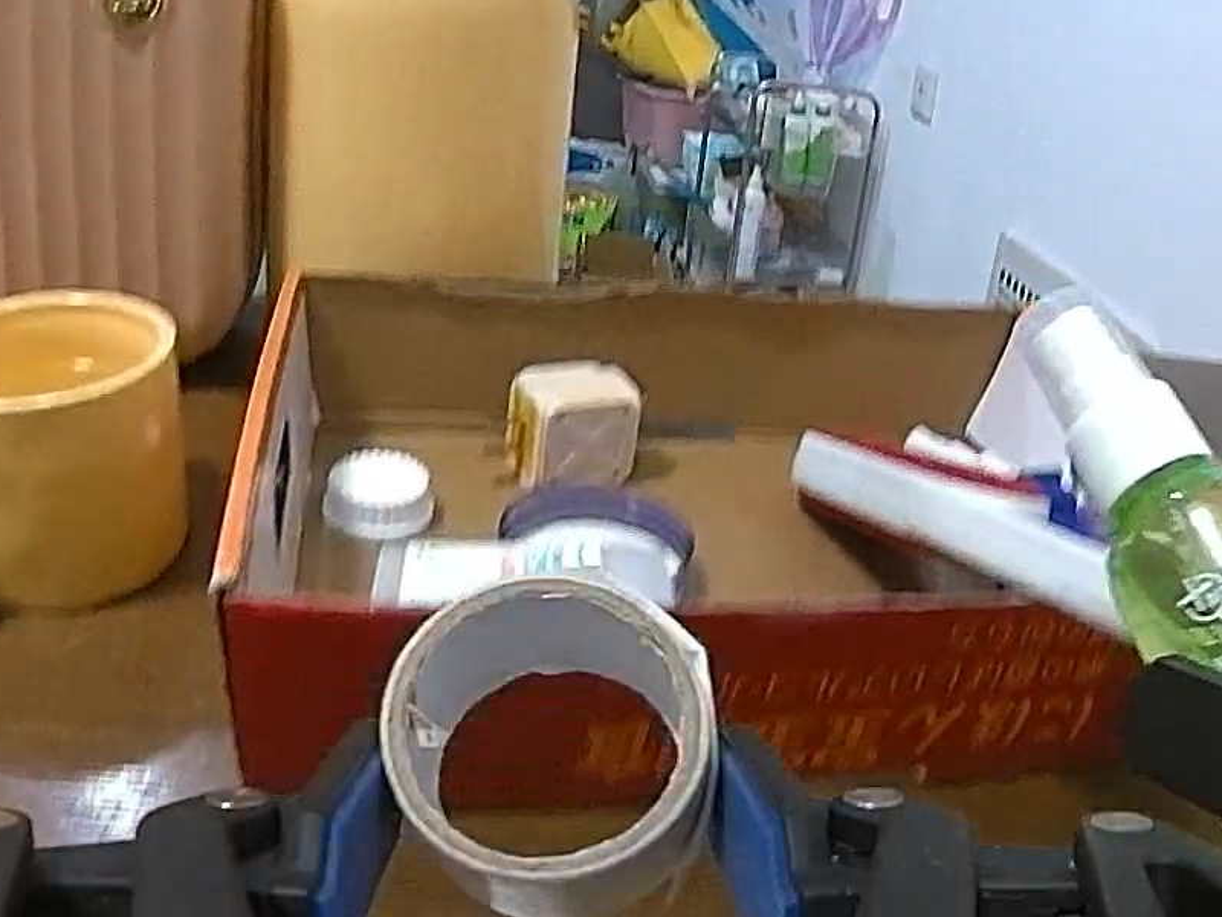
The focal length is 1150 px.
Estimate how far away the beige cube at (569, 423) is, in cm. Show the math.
Physical size: about 5.0 cm
Opposite edges: (507, 423), (639, 423)
Apparent size = 639 - 507 = 132 px
Distance = focal length * physical size / apparent size = 1150 * 5.0 / 132 = 43.6 cm
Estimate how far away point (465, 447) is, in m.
0.467
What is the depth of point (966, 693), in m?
0.292
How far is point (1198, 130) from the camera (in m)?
1.089
